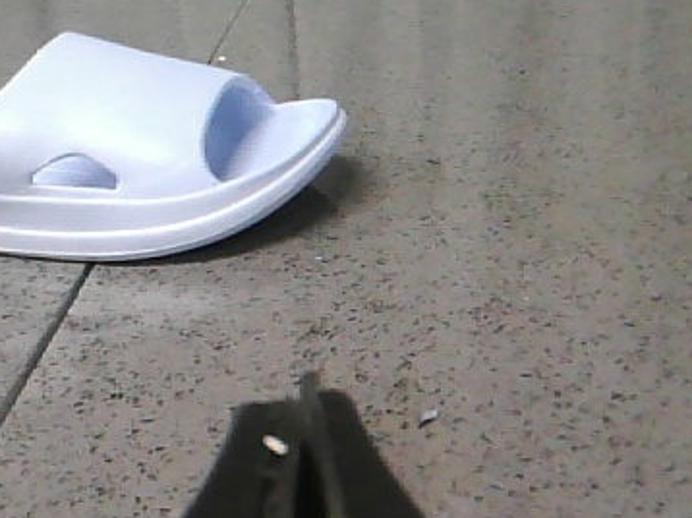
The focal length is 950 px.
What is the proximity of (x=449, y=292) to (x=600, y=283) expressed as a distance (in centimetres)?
4.8

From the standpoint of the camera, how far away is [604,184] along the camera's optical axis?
0.38 meters

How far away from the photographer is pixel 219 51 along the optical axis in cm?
56.8

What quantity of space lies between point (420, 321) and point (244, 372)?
0.06 m

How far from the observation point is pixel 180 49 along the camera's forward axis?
0.58 meters

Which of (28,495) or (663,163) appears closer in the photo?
(28,495)

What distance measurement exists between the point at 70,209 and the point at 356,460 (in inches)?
10.27

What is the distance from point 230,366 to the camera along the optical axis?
0.28 metres

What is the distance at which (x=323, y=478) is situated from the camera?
0.09 meters

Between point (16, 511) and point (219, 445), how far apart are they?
5.3cm

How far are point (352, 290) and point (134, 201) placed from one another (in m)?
0.08

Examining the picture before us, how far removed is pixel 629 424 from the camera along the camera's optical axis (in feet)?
0.84

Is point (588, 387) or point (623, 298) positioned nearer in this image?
point (588, 387)

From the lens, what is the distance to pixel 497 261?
0.33 m

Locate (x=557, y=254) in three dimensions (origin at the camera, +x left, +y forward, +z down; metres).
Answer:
(-0.072, 0.334, -0.002)

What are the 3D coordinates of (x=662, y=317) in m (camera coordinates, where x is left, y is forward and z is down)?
(-0.095, 0.299, 0.018)

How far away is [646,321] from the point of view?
297mm

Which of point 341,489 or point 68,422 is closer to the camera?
point 341,489

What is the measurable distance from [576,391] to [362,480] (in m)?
0.19

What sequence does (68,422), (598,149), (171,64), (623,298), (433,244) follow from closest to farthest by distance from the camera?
(68,422), (623,298), (433,244), (171,64), (598,149)

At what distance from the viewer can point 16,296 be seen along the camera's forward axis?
12.69 inches

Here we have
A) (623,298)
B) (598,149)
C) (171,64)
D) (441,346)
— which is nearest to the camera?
(441,346)

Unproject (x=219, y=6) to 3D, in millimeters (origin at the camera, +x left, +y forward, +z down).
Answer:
(89, 662, -179)
